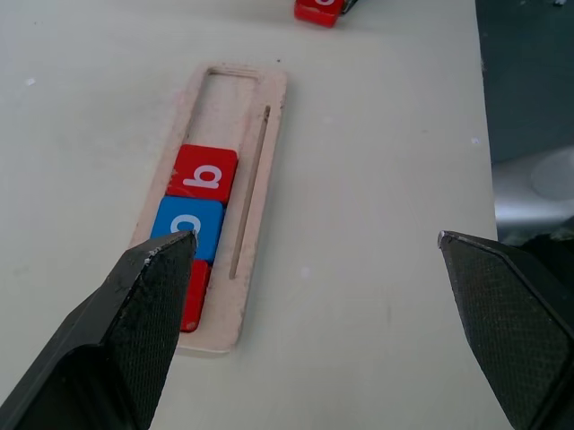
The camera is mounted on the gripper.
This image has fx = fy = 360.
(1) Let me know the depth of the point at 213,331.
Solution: around 153 mm
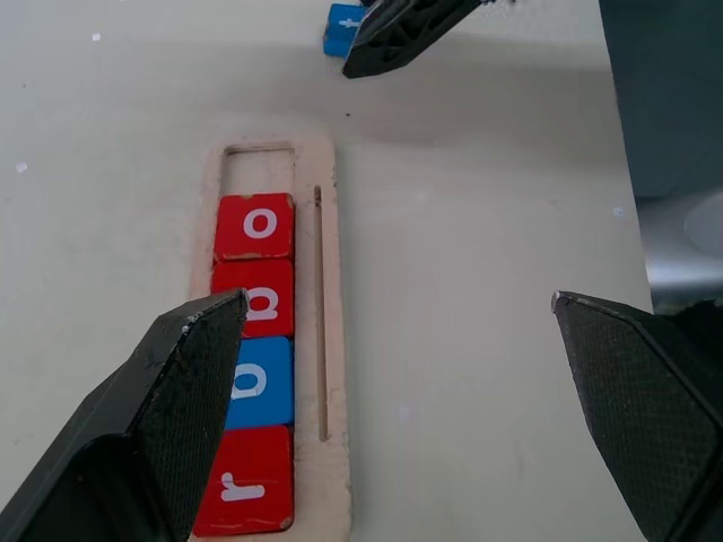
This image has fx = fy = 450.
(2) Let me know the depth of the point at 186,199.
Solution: around 199 mm
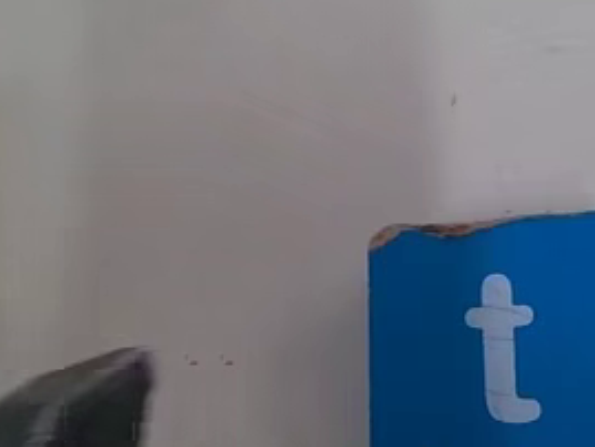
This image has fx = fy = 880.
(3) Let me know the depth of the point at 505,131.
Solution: around 120 mm
